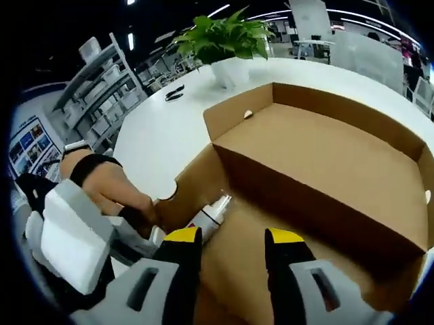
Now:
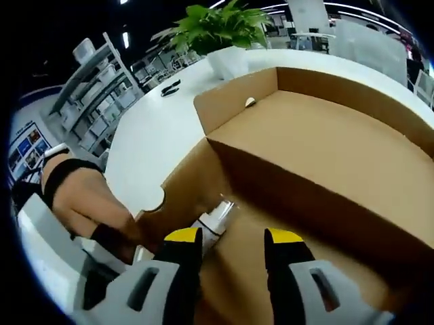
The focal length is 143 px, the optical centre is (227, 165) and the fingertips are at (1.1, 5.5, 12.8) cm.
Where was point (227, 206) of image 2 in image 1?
[226, 199]
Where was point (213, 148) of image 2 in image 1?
[217, 152]
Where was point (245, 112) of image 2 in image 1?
[244, 123]
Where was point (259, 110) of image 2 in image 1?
[257, 121]
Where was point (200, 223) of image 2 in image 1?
[203, 213]
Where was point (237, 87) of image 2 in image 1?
[237, 101]
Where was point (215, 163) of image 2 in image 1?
[218, 165]
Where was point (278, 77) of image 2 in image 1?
[273, 92]
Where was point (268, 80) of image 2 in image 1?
[265, 94]
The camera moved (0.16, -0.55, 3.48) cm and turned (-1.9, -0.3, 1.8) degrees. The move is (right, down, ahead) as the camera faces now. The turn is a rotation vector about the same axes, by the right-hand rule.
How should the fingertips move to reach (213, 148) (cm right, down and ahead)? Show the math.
Same point in image 1: (217, 152)
Lens distortion: small
With the camera's turn undone = (217, 152) rotated by (1.9, 0.3, -1.8) degrees = (217, 148)
Parallax in x = 217 - 213 = 4 px, too small to triangulate
Depth: about 13.7 cm
Right of the camera = (x - centre x) * depth / focal length = (213 - 227) * 13.7 / 143 = -1.3 cm
Down from the camera = (y - centre y) * depth / focal length = (148 - 165) * 13.7 / 143 = -1.6 cm
Offset = (right, down, depth) - fingertips = (-1.3, -1.6, 13.7) - (1.1, 5.5, 12.8) = (-2.4, -7.1, 0.9) cm
Is that point where the fingertips would close? no
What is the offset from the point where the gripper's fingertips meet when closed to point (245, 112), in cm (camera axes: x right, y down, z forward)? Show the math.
Same point in image 1: (244, 123)
Lens distortion: small
With the camera's turn undone = (244, 123) rotated by (1.9, 0.3, -1.8) degrees = (244, 117)
Parallax in y = 117 - 112 = 5 px, too small to triangulate
Depth: about 15.0 cm
Right of the camera: about 2.0 cm
Down from the camera: about -5.8 cm
Offset = (right, down, depth) - fingertips = (2.0, -5.8, 15.0) - (1.1, 5.5, 12.8) = (0.9, -11.3, 2.2) cm
Is that point where the fingertips would close? no
